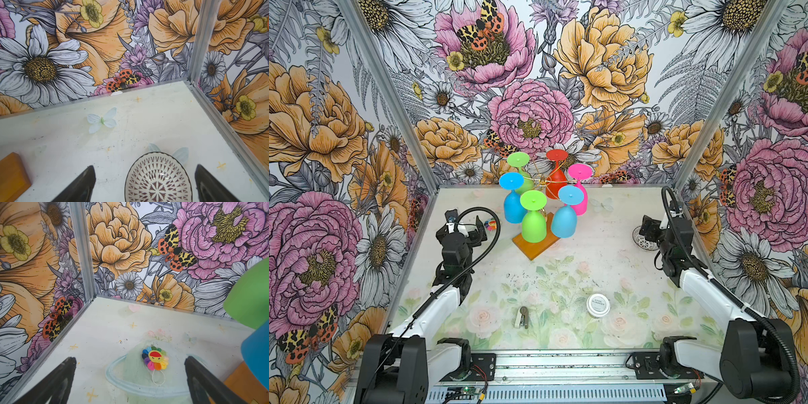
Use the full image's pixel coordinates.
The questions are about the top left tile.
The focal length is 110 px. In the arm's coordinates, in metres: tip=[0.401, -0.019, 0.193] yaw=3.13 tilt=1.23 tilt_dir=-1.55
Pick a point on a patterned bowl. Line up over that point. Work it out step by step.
Patterned bowl: at (158, 180)
Spot straight below the gripper: (153, 201)
Gap right in the image ≈ 0.014 m
Gap up in the image ≈ 0.031 m
Image right, in the arm's axes = (cos(yaw), sin(yaw)) = (cos(3.13), sin(3.13)) = (-1.000, 0.012)
Image up, in the arm's axes = (-sin(yaw), cos(yaw)) = (-0.012, -1.000)
Move = gap right · image right + gap up · image up = 0.014 · (-1.000, 0.012) + 0.031 · (-0.012, -1.000) = (-0.014, -0.031) m
Target = tip + move = (0.401, -0.019) + (-0.014, -0.031) = (0.387, -0.050) m
Length of the move = √((-0.014)² + (-0.031)²) = 0.034 m
Lined up before moving (within 0.02 m)? 0.034 ≥ 0.02, so no
